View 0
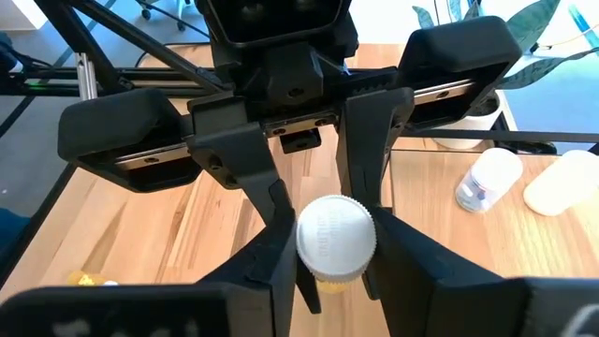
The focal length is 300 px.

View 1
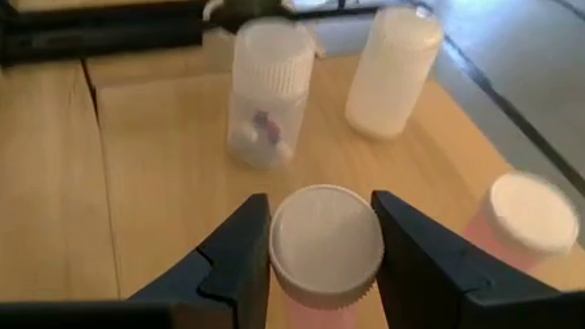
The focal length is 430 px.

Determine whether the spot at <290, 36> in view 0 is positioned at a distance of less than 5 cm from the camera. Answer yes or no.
no
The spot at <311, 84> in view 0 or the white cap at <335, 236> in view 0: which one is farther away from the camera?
spot at <311, 84> in view 0
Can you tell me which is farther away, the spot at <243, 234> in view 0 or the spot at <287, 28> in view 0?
spot at <243, 234> in view 0
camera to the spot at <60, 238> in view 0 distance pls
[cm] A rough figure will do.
46
